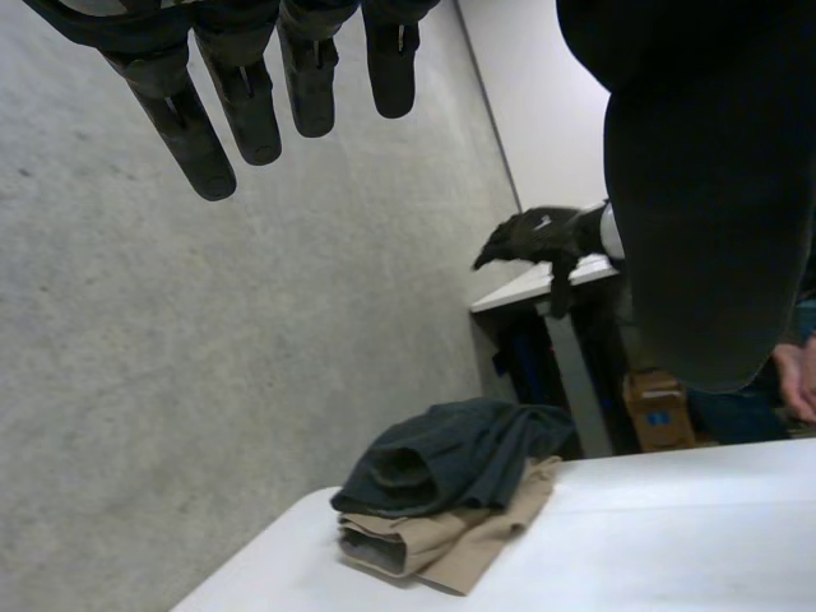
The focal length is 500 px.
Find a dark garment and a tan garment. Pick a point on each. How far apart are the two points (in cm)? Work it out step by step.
Dark garment: at (457, 455), depth: about 54.5 cm
Tan garment: at (449, 548), depth: about 52.2 cm
Gap in the image plane: about 9.2 cm
Depth gap = 54.5 - 52.2 = 2.3 cm
Straight-line distance = sqrt(gap in the image plane^2 + depth gap^2) = sqrt(9.2^2 + 2.3^2) = 9.5 cm
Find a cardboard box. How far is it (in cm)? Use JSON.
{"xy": [653, 394], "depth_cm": 166.1}
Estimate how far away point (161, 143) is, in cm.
82.0
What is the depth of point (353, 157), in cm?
134.4
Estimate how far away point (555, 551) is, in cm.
50.4
